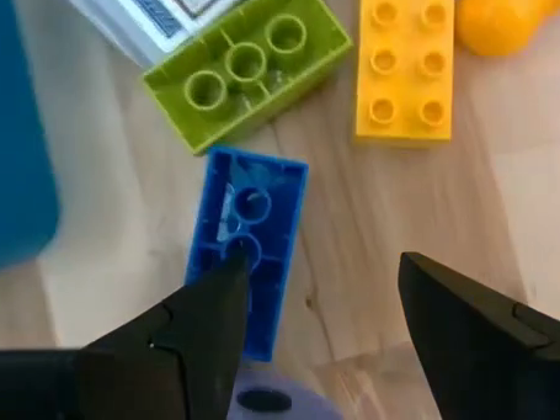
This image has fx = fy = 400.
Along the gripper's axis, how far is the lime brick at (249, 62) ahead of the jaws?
Around 4.4 centimeters to go.
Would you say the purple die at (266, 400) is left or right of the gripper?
Left, I think.
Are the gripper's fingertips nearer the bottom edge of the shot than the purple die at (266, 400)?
No.
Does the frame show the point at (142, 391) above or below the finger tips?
The point at (142, 391) appears below the finger tips in the frame.
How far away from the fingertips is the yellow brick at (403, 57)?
That's about 7.5 centimeters.
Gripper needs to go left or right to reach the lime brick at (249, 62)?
Left for the lime brick at (249, 62).
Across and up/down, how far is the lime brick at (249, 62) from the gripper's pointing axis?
It's 2.5 centimeters to the left and 5.4 centimeters up.
